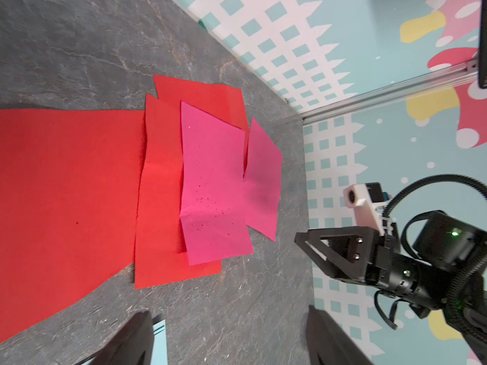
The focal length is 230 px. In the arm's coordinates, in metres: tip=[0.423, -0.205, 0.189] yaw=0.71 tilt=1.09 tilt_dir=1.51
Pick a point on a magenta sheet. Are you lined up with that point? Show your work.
Magenta sheet: pixel (217, 238)
Where the gripper would land if lowered straight down: (66, 289)
Offset right in the picture ~ 0.183 m
Offset up in the picture ~ 0.047 m
Picture right, in the arm's axes = (cos(yaw), sin(yaw)) = (cos(0.71), sin(0.71)) = (0.758, 0.652)
Picture up, in the arm's axes = (-sin(yaw), cos(yaw)) = (-0.652, 0.758)
Move = offset right * picture right + offset up * picture up = 0.183 * (0.758, 0.652) + 0.047 * (-0.652, 0.758) = (0.108, 0.155) m
Target = tip + move = (0.423, -0.205) + (0.108, 0.155) = (0.531, -0.050) m
Length of the move = sqrt(0.108**2 + 0.155**2) = 0.189 m
Lined up (within 0.02 m)? 0.189 >= 0.02, so no
